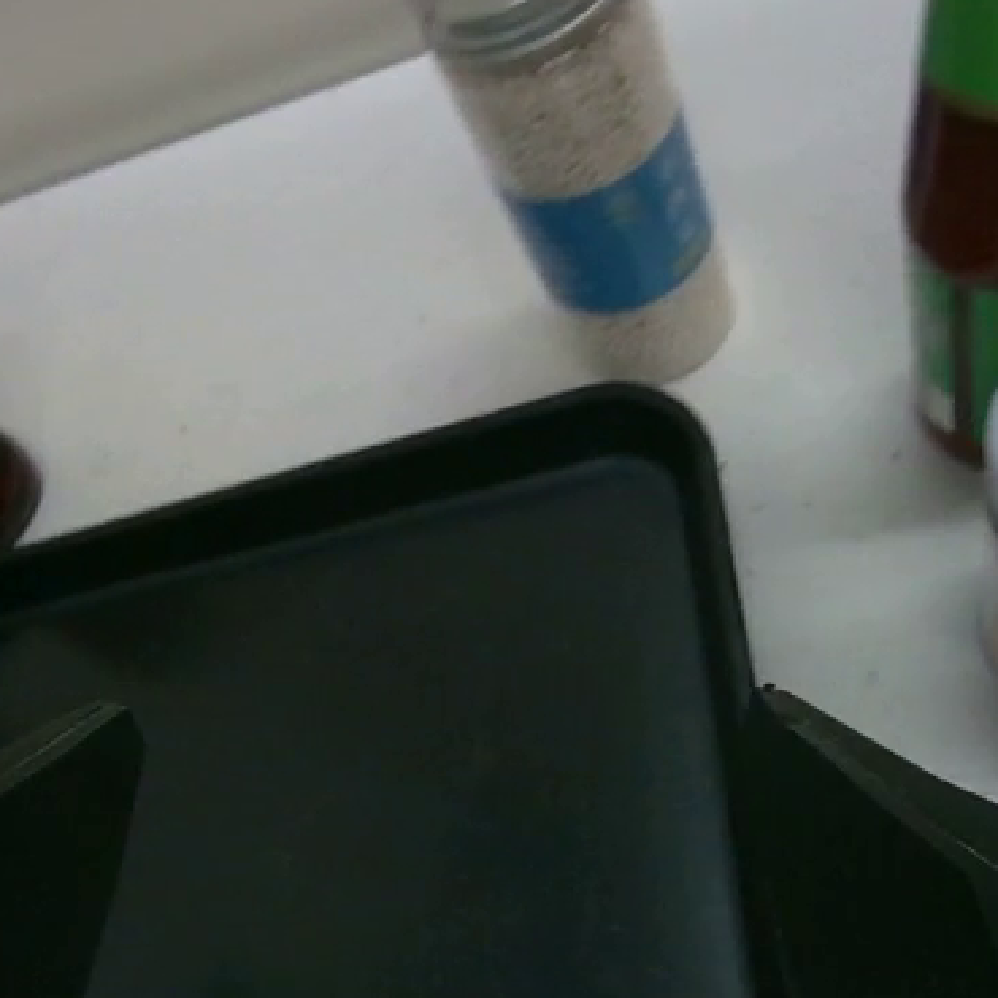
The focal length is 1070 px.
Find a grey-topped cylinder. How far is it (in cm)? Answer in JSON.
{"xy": [536, 20], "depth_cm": 25.4}
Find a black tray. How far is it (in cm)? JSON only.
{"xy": [434, 956], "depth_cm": 30.7}
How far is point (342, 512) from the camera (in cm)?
39.0
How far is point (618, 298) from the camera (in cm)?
33.4
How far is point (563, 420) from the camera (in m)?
0.36
